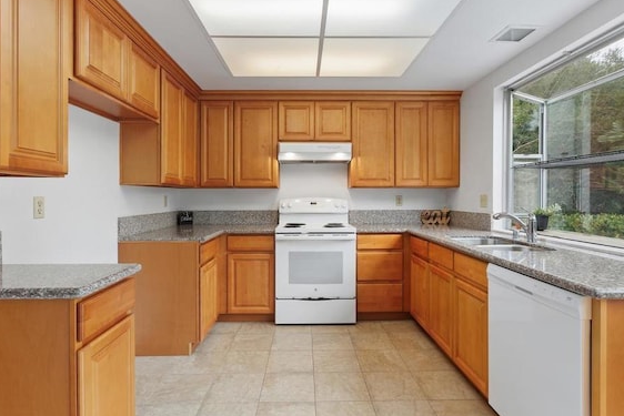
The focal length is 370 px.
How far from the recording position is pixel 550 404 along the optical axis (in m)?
1.46

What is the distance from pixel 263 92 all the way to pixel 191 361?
2.51m

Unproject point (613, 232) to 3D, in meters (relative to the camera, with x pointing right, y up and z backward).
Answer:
(1.73, -0.14, -2.10)

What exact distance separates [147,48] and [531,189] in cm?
300

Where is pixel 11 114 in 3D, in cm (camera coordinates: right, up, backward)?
(-108, 33, -133)

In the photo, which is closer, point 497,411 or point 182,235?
point 497,411

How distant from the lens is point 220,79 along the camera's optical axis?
3312 millimetres

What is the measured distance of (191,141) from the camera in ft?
11.4

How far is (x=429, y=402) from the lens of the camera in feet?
6.93

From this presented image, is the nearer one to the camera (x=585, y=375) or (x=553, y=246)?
(x=585, y=375)

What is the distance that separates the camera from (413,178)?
379 cm

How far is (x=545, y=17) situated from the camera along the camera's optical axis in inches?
85.1

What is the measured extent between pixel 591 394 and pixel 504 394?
21.8 inches

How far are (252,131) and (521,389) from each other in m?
3.04

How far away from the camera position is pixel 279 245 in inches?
134

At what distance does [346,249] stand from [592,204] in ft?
6.10

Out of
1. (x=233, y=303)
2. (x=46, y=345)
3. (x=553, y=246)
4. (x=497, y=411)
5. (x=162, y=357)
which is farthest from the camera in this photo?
(x=233, y=303)

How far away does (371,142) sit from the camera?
3760 mm

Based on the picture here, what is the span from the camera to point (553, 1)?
1998 mm

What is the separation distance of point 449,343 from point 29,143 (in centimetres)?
261

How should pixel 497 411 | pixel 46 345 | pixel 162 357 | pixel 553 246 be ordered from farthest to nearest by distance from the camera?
pixel 162 357
pixel 553 246
pixel 497 411
pixel 46 345

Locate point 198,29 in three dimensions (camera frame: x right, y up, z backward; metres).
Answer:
(-0.72, 1.13, -2.34)

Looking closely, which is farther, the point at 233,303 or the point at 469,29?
the point at 233,303
